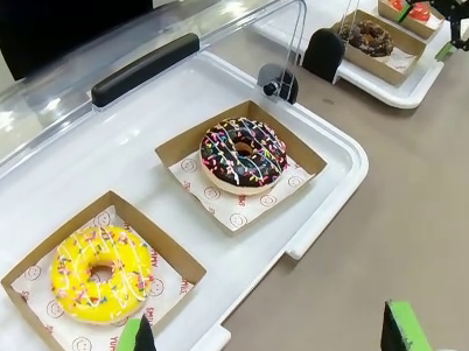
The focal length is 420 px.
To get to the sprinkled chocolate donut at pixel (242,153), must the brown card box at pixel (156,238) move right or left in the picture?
right
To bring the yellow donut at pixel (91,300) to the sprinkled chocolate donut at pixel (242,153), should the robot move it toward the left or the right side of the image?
right
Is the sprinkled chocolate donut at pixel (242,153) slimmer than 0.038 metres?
no
